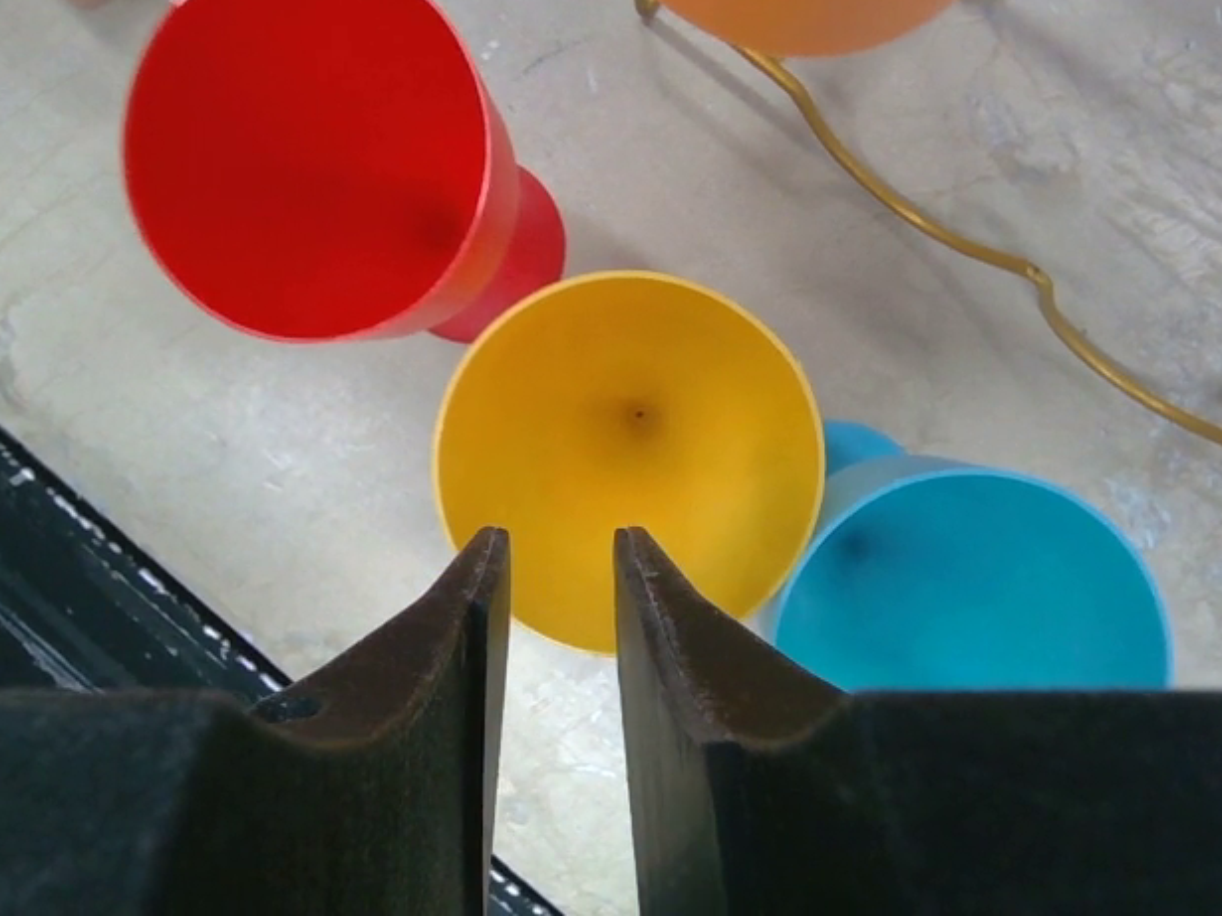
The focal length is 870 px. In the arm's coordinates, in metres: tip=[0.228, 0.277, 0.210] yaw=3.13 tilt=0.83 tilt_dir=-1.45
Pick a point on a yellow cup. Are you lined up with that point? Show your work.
Yellow cup: at (626, 418)
Spot straight below the gripper: (623, 468)
Gap right in the image: about 0.000 m
Gap up in the image: about 0.016 m
Image right, in the arm's axes = (cos(yaw), sin(yaw)) = (cos(3.13), sin(3.13)) = (-1.000, 0.012)
Image up, in the arm's axes = (-sin(yaw), cos(yaw)) = (-0.012, -1.000)
Move = gap right * image right + gap up * image up = 0.000 * (-1.000, 0.012) + 0.016 * (-0.012, -1.000) = (0.000, -0.016) m
Target = tip + move = (0.228, 0.277) + (0.000, -0.016) = (0.228, 0.261) m
Length of the move = sqrt(0.000^2 + (-0.016)^2) = 0.016 m
Lined up (within 0.02 m)? 0.016 < 0.02, so yes
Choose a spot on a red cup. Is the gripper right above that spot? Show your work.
Red cup: at (346, 219)
Spot straight below the gripper: (623, 468)
Gap right in the image: about -0.083 m
Gap up in the image: about 0.078 m
Image right, in the arm's axes = (cos(yaw), sin(yaw)) = (cos(3.13), sin(3.13)) = (-1.000, 0.012)
Image up, in the arm's axes = (-sin(yaw), cos(yaw)) = (-0.012, -1.000)
Move = gap right * image right + gap up * image up = -0.083 * (-1.000, 0.012) + 0.078 * (-0.012, -1.000) = (0.082, -0.079) m
Target = tip + move = (0.228, 0.277) + (0.082, -0.079) = (0.310, 0.198) m
Length of the move = sqrt(0.082^2 + (-0.079)^2) = 0.114 m
Lined up (within 0.02 m)? 0.114 >= 0.02, so no
